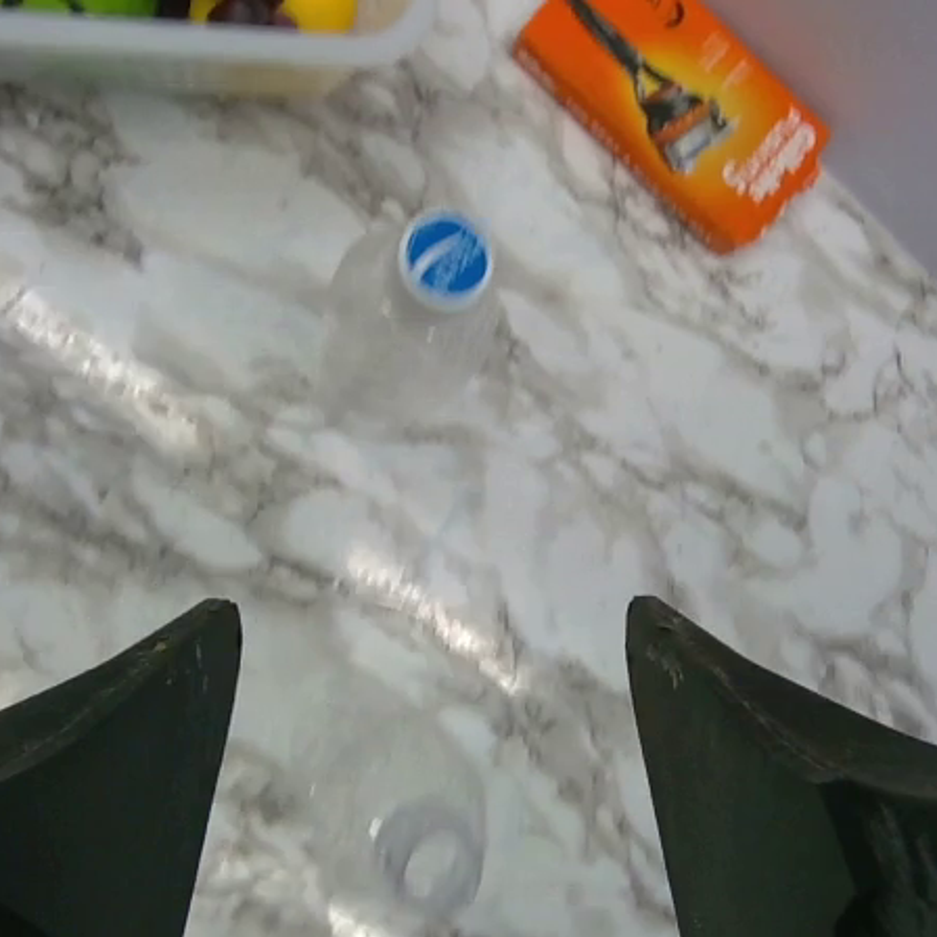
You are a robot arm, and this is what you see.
Operator: What's the blue-topped bottle cap's width in m?
Robot: 0.029 m.
Operator: hey which is further back, the marble or the orange razor box
Robot: The orange razor box.
Operator: depth of the blue-topped bottle cap
[m]
Robot: 0.239 m.
